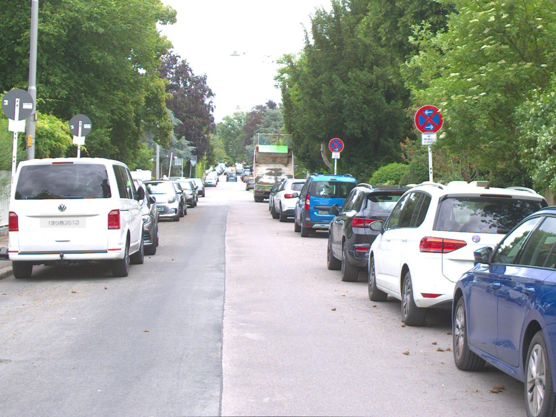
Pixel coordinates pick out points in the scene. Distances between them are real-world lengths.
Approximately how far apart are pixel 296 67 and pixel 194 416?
59933 mm

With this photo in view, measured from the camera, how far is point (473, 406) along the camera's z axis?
876cm

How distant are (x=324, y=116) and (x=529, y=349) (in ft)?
166

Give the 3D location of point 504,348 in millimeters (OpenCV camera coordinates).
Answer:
(1690, 1038, 8893)

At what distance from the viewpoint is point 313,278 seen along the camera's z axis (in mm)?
20054

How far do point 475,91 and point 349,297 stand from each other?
8.15 m

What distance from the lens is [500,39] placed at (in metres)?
23.2

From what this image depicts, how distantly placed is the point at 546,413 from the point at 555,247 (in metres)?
1.30

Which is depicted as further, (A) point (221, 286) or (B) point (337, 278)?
(B) point (337, 278)

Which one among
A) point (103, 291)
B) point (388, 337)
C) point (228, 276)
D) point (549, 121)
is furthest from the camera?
point (549, 121)

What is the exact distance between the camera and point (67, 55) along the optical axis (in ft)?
124

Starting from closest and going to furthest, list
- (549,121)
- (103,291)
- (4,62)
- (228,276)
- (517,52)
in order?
(103,291) < (228,276) < (549,121) < (517,52) < (4,62)

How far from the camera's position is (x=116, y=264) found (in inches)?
777

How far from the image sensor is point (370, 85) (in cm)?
5652

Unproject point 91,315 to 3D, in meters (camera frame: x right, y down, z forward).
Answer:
(-2.21, 1.25, 14.11)

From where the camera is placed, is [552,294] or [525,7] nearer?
[552,294]

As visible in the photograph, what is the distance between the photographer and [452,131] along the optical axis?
23.8 metres

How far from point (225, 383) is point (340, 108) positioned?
1932 inches

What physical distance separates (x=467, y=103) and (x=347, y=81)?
33682 mm

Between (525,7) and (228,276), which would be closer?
(228,276)

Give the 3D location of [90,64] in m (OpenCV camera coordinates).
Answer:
(-6.48, -4.96, 41.13)

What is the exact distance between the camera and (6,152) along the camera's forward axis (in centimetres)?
2887

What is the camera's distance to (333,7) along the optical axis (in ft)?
200
